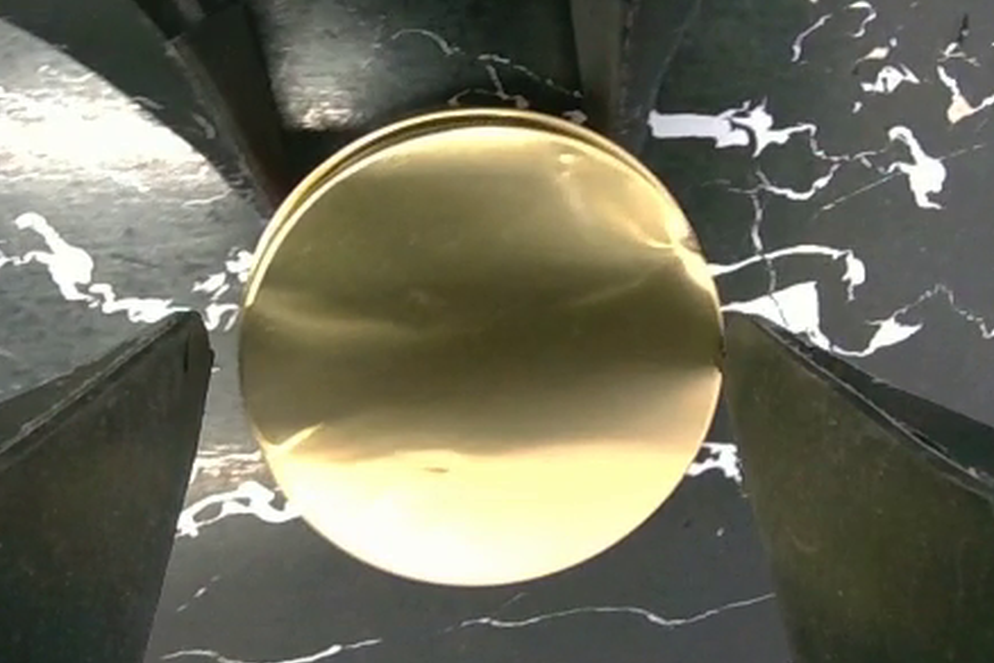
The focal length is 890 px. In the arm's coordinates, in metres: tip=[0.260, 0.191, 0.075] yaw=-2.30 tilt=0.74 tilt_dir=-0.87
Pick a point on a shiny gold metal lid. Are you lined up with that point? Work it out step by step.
Shiny gold metal lid: at (482, 323)
Where the gripper would land if it went straight down: (463, 334)
Offset right in the picture: about 0.003 m
Offset up in the picture: about 0.003 m
Picture right, in the arm's axes = (cos(yaw), sin(yaw)) = (cos(-2.30), sin(-2.30)) = (-0.666, -0.746)
Picture up, in the arm's axes = (-sin(yaw), cos(yaw)) = (0.746, -0.666)
Move = offset right * picture right + offset up * picture up = 0.003 * (-0.666, -0.746) + 0.003 * (0.746, -0.666) = (0.000, -0.004) m
Target = tip + move = (0.260, 0.191) + (0.000, -0.004) = (0.260, 0.187) m
Distance to move = sqrt(0.000^2 + (-0.004)^2) = 0.004 m
Lined up (within 0.02 m)? 0.004 < 0.02, so yes
